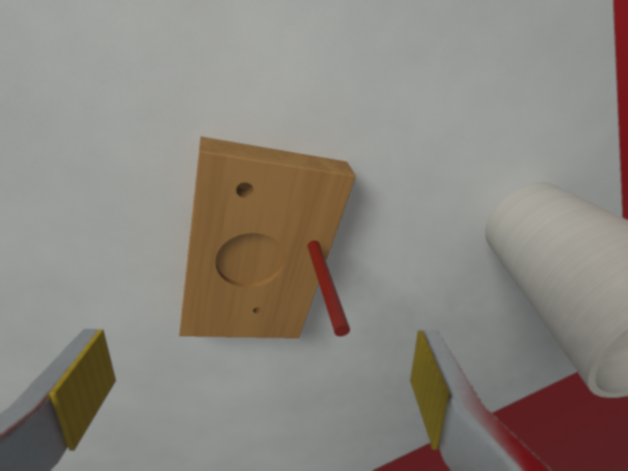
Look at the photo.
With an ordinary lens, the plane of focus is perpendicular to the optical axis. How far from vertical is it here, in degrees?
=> 53
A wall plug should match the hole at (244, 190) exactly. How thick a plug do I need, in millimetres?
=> 7
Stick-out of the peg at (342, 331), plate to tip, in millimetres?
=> 53
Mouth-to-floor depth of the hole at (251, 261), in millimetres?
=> 3
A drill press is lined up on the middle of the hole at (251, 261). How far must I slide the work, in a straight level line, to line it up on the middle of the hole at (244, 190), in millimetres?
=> 38
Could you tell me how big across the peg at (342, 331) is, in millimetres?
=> 6
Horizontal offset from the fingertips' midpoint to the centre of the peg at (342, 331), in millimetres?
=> 41
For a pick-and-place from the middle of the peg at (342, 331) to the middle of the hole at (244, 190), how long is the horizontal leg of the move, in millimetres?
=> 44
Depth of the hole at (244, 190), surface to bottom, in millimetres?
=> 8
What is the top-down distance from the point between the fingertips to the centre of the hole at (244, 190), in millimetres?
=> 5
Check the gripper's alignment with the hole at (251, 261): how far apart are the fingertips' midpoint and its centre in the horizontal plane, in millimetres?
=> 33
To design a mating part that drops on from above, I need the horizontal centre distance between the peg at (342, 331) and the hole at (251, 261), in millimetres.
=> 30
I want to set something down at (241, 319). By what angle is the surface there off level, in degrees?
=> 0
